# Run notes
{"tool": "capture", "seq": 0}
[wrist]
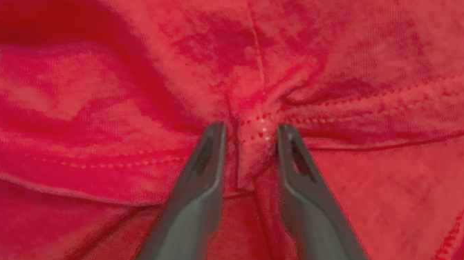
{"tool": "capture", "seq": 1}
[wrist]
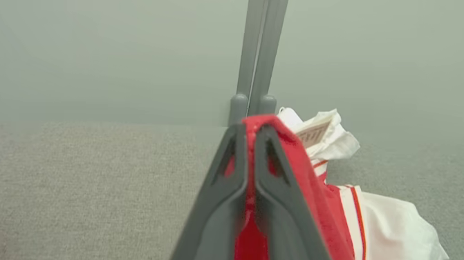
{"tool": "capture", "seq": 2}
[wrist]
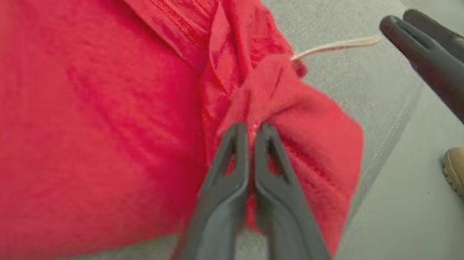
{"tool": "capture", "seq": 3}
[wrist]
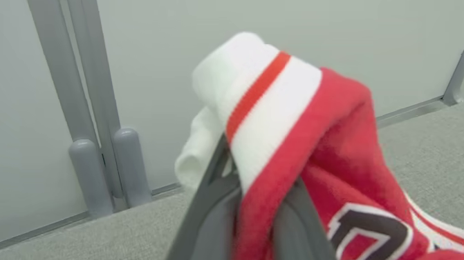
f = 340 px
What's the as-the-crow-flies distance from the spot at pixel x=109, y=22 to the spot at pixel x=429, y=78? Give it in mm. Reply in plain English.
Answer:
About 848 millimeters.
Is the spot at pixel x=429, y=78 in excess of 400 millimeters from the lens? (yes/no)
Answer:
yes
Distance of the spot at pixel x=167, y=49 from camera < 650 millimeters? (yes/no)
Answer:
yes
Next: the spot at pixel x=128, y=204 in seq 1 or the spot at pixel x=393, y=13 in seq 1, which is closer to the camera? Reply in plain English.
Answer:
The spot at pixel x=128, y=204 in seq 1 sits closer.
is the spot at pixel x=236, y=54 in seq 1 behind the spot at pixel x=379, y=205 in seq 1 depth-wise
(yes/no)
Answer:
yes
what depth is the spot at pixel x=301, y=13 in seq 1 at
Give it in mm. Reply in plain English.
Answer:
The spot at pixel x=301, y=13 in seq 1 sits about 666 millimeters away.
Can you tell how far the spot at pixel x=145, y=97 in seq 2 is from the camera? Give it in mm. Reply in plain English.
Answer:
Looks like 170 millimeters.
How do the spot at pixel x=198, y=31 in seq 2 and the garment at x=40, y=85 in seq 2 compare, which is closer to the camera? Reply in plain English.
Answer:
That would be the garment at x=40, y=85 in seq 2.
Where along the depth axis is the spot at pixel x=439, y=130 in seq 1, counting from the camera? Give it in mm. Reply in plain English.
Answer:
Roughly 893 millimeters from the viewpoint.
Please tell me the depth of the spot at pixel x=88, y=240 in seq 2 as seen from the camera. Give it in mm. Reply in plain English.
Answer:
It's about 138 millimeters away.
